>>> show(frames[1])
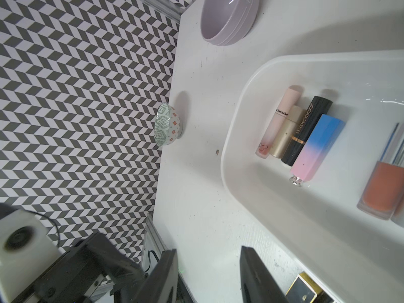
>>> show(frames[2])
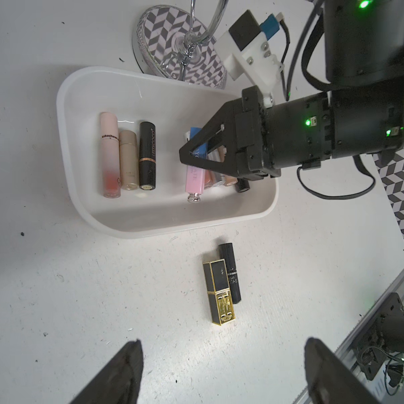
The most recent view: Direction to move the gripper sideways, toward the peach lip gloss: left.
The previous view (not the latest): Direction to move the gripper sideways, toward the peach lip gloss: right.
